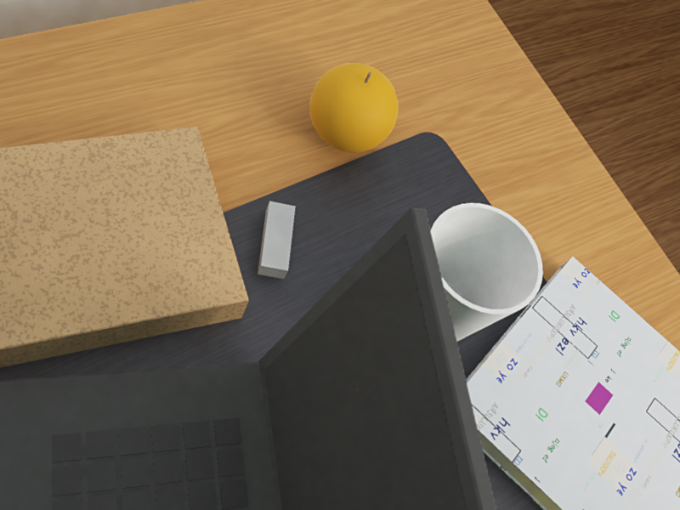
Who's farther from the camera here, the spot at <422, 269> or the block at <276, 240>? the block at <276, 240>
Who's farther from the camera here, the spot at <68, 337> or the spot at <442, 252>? the spot at <442, 252>
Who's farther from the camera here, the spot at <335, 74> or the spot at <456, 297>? the spot at <335, 74>
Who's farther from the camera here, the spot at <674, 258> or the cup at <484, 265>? the spot at <674, 258>
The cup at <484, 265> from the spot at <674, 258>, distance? 149.0 cm
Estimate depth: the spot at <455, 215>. 51.6 cm
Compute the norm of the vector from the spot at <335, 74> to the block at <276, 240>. 13.4 cm
